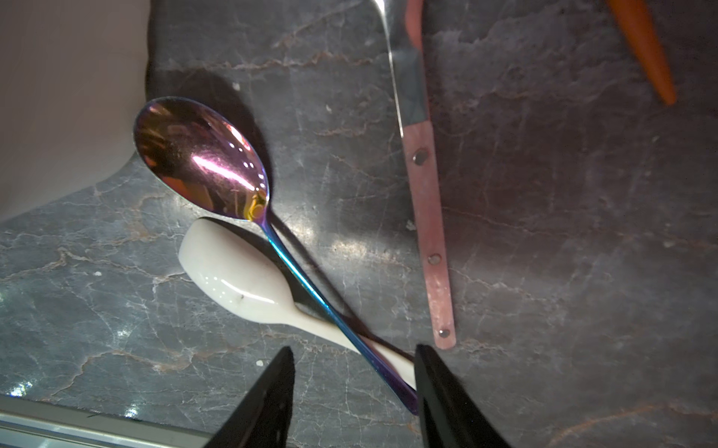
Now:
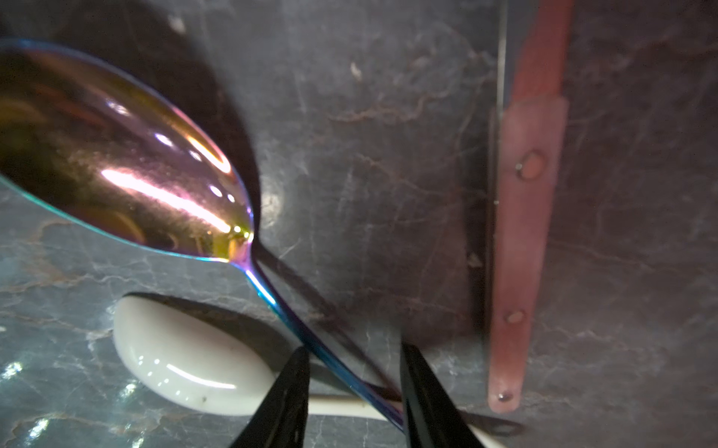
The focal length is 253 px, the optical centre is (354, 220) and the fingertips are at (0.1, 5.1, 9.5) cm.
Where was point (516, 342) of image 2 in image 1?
[440, 280]
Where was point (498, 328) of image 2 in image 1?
[426, 269]
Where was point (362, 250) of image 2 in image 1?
[337, 217]
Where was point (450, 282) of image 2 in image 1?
[396, 241]
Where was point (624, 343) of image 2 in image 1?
[530, 294]
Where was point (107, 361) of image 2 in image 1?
[163, 302]
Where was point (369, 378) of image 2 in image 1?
[347, 318]
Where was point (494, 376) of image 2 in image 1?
[433, 313]
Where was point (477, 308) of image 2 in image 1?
[418, 262]
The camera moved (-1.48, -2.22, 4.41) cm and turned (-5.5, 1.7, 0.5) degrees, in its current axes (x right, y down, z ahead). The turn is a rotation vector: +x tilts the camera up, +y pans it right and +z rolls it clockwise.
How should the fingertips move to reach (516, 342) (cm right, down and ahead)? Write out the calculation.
Same point in image 1: (440, 280)
Lens distortion: small
Corrected for the turn = (440, 280) rotated by (5.5, -1.7, -0.5) degrees = (431, 254)
Shift in y = 254 − 342 = -88 px
Pixels from centre = 254 − 220 = 34 px
Depth = (focal length × move down − pixels from centre × move ahead) ÷ shift = (253 × (-2.22) − 34 × 4.41) ÷ (-88) = (-561.66 − 149.94) ÷ (-88) = -711.6 ÷ (-88) = 8.1 cm
Right of the camera ≈ 5.2 cm
Down from the camera ≈ 3.6 cm
From the fingertips = (right, down, depth) − fingertips = (5.2, 3.6, 8.1) − (0.1, 5.1, 9.5) = (5.1, -1.5, -1.4) cm
If I closed now, would that point be between the fingertips? no
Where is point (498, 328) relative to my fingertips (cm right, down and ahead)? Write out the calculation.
Same point in image 1: (426, 269)
Lens distortion: small
Corrected for the turn = (426, 269) rotated by (5.5, -1.7, -0.5) degrees = (417, 243)
Shift in y = 243 − 328 = -85 px
Pixels from centre = 243 − 220 = 23 px
Depth = (focal length × move down − pixels from centre × move ahead) ÷ shift = (253 × (-2.22) − 23 × 4.41) ÷ (-85) = (-561.66 − 101.43) ÷ (-85) = -663.09 ÷ (-85) = 7.8 cm
Right of the camera ≈ 4.5 cm
Down from the camera ≈ 3.1 cm
From the fingertips = (right, down, depth) − fingertips = (4.5, 3.1, 7.8) − (0.1, 5.1, 9.5) = (4.4, -2.0, -1.7) cm
If I closed now, would that point be between the fingertips? no
